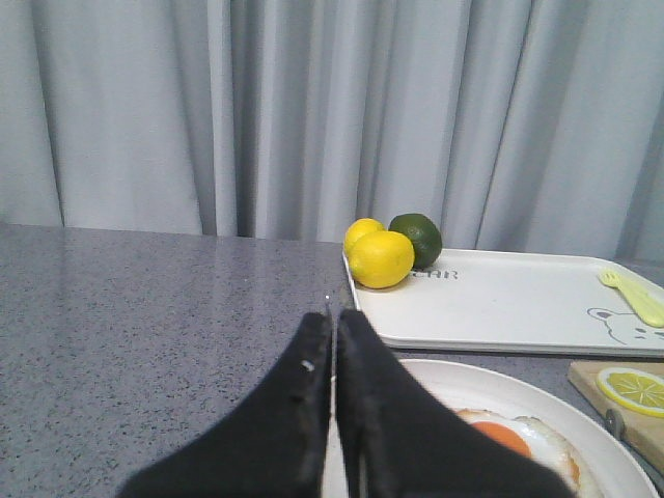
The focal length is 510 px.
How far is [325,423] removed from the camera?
86mm

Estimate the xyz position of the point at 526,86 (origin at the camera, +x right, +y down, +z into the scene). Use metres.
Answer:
(0.267, -0.192, 0.707)

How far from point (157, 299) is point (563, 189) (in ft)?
1.998

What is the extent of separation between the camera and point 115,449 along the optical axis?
307mm

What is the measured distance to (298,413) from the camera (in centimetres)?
7.4

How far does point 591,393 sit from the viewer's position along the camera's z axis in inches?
15.12

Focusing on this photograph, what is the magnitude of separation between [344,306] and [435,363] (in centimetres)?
16.4

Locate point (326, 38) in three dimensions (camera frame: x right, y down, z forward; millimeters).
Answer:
(-9, -258, 706)

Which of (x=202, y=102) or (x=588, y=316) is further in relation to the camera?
(x=202, y=102)

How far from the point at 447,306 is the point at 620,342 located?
0.533ft

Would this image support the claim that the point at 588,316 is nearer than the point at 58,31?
Yes

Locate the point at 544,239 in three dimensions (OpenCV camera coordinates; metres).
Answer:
(0.336, 0.021, 0.812)

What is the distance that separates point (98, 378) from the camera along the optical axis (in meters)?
0.377

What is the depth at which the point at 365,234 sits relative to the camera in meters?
0.585

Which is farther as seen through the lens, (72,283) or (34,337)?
(72,283)

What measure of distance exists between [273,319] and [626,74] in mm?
602

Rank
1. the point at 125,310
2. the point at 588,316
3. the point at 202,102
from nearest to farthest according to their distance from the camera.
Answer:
the point at 125,310, the point at 588,316, the point at 202,102

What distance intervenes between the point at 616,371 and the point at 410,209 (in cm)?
39.3

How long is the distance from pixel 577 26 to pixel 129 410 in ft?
2.381

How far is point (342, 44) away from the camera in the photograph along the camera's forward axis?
68.4cm

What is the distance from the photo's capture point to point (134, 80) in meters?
0.673

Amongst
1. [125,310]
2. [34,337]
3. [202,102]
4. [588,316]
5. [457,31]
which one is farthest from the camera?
[202,102]

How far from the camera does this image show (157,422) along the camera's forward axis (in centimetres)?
33.4
